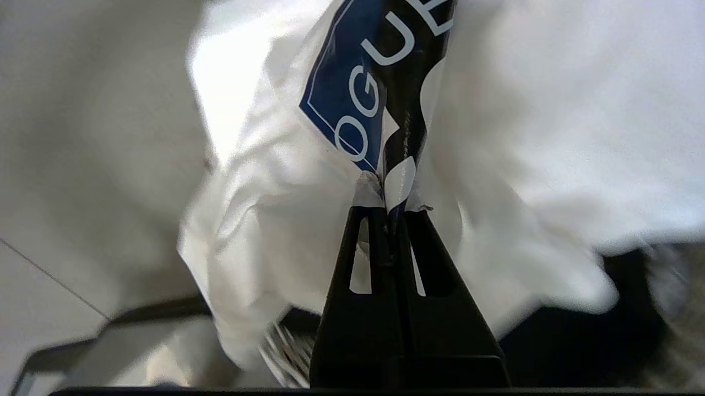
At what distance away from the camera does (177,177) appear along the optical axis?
2.165 feet

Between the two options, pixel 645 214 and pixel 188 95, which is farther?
pixel 188 95

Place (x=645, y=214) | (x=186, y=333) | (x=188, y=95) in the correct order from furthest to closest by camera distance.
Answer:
(x=188, y=95) > (x=186, y=333) > (x=645, y=214)

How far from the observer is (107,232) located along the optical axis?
721 millimetres

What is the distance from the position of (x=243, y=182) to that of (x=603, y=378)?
0.844ft

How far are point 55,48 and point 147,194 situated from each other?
1.059 ft

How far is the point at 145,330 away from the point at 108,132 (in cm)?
45.6

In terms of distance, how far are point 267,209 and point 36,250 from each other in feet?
2.942

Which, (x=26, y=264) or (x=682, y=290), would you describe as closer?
(x=682, y=290)

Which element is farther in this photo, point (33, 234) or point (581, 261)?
point (33, 234)

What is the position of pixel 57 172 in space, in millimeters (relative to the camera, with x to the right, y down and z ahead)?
(-606, -59, 719)

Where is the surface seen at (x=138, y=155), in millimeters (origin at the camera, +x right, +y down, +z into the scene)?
(-408, -86, 669)

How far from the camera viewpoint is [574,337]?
231mm

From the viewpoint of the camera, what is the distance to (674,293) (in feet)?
0.812

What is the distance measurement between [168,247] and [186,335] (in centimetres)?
36.6

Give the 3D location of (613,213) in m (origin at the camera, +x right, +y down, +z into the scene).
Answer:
(0.125, 0.006, 0.172)

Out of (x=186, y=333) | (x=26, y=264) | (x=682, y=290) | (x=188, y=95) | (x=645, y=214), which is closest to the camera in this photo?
(x=645, y=214)

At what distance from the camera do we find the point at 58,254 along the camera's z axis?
766mm

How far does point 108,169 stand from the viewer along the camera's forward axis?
0.689 meters

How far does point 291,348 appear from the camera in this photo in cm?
27.5

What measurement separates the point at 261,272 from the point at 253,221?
27 millimetres

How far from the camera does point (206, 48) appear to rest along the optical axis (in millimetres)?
191

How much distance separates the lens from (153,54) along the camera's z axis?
2.078ft
